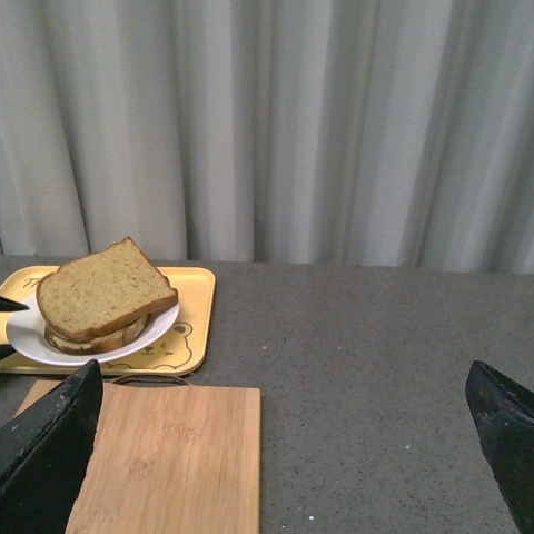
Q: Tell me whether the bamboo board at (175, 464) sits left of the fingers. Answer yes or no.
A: Yes.
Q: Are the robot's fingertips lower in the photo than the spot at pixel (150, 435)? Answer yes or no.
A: No.
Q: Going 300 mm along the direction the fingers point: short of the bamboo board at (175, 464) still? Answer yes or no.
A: No.
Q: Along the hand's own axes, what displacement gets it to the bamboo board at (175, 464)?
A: Left 62 mm, down 259 mm, forward 167 mm.
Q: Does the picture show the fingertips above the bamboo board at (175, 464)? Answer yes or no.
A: Yes.
